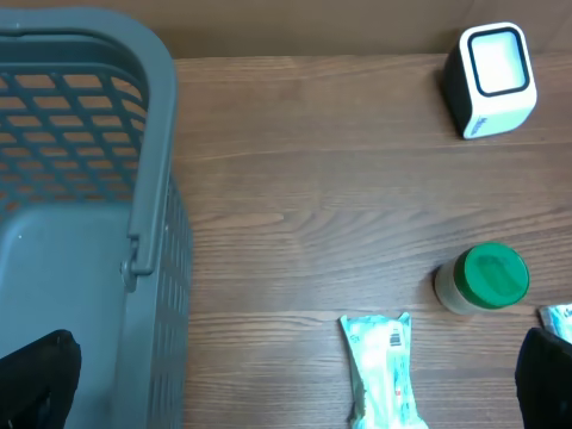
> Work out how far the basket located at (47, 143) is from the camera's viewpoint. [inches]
15in
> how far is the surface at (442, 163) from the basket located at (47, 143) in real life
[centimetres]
47cm
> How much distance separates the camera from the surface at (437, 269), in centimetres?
47cm
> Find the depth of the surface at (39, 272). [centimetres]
46cm
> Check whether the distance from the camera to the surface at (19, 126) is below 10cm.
no
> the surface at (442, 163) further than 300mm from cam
yes
